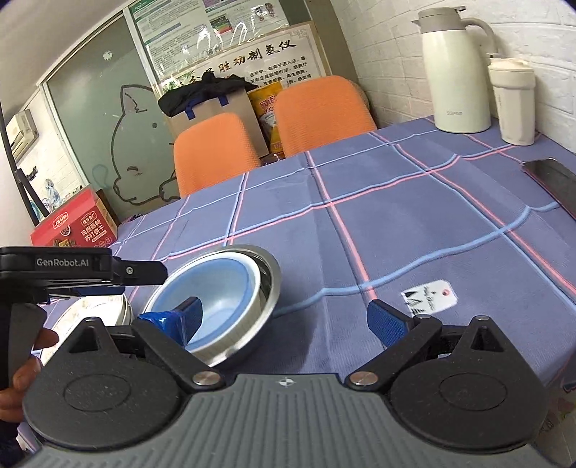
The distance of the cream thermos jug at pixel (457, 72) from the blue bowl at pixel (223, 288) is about 21 inches.
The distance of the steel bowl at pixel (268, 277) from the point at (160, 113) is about 62 inches.
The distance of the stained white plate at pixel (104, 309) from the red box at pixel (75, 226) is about 16 inches.
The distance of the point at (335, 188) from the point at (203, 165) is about 31 inches.
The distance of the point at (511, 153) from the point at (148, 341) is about 19 inches.
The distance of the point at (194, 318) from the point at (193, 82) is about 60 inches.
